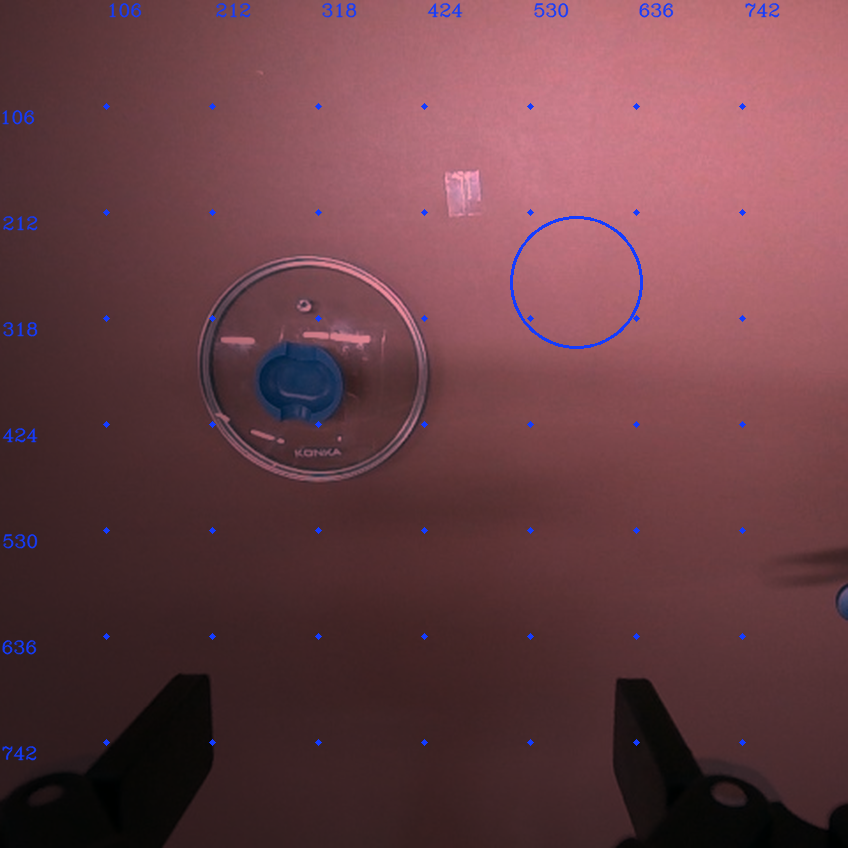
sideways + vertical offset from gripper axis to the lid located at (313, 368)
Go 9.0 centimetres left and 7.8 centimetres up.
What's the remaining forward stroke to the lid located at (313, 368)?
It's 31.0 centimetres.
